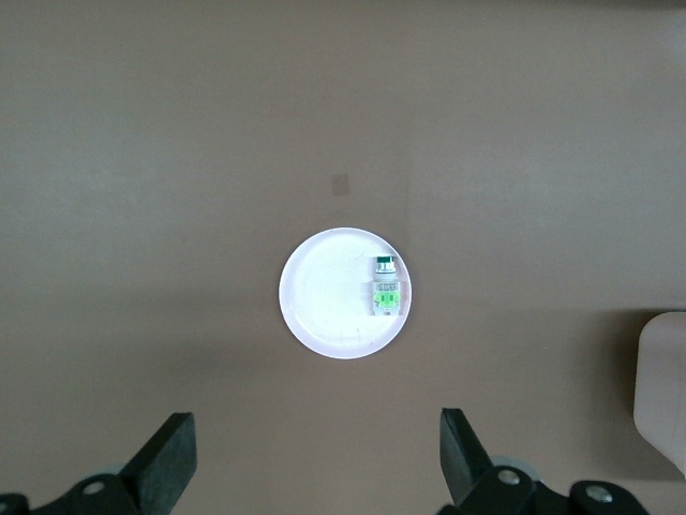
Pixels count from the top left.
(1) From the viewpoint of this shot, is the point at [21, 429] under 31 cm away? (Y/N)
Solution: N
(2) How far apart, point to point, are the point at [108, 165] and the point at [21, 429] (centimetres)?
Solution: It comes to 41.4 cm.
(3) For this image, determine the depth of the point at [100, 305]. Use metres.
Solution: The point at [100, 305] sits about 0.601 m away.
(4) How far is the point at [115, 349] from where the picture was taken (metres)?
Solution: Close to 0.606 m.
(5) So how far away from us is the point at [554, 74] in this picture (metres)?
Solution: Looks like 0.577 m.
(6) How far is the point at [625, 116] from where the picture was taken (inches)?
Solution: About 22.9 in.
